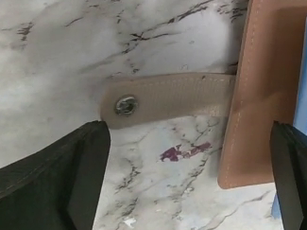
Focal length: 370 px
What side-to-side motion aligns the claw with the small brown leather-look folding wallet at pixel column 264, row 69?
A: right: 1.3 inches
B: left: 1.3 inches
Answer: A: right: 1.3 inches
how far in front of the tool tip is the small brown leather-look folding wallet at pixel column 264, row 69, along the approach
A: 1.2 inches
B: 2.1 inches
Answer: A: 1.2 inches
